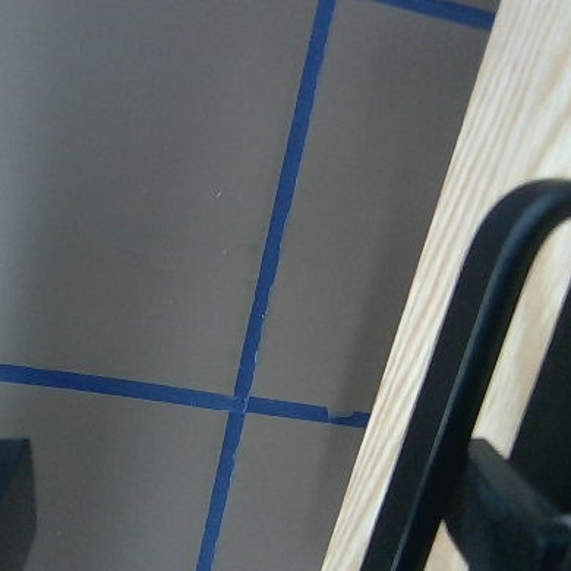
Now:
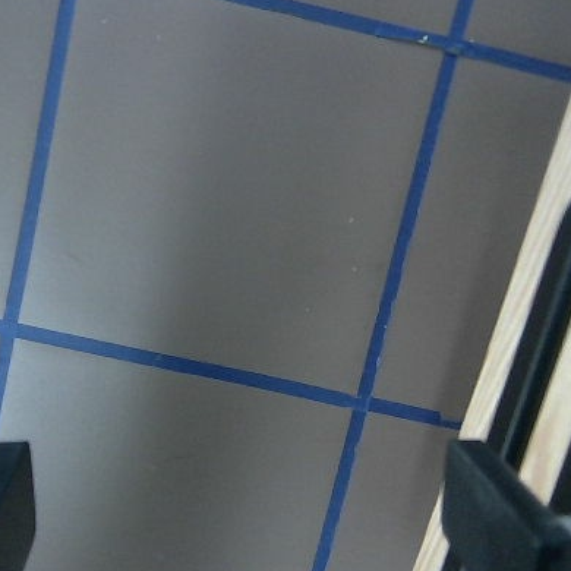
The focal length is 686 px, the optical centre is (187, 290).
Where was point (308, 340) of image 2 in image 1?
[174, 338]
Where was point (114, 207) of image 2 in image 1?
out of view
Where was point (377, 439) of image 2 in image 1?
[258, 443]
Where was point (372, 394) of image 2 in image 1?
[251, 393]
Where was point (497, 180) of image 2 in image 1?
[384, 143]
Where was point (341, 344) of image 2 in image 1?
[214, 340]
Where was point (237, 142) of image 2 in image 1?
[75, 103]
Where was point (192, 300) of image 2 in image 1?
[32, 299]
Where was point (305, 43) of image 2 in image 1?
out of view
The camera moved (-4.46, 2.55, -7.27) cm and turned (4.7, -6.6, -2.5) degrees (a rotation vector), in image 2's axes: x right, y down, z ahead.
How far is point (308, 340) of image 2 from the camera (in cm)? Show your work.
Same point in image 1: (174, 338)
Lens distortion: small
With the camera's turn undone = (174, 338) rotated by (-4.7, 6.6, 2.5) degrees = (250, 396)
Disparity in x = 250 − 308 = -58 px
Pixels from centre = 250 − 187 = 63 px
Depth = (focal length × move right − pixels from centre × move ahead) / disparity = (686 × (-4.46) − 63 × (-7.27)) / (-58) = (-3059.56 − (-458.01)) / (-58) = -2601.55 / (-58) = 44.9 cm
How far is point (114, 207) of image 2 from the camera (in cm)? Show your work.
Same point in image 1: out of view, so can't triangulate
Estimated depth ≈ 44.1 cm
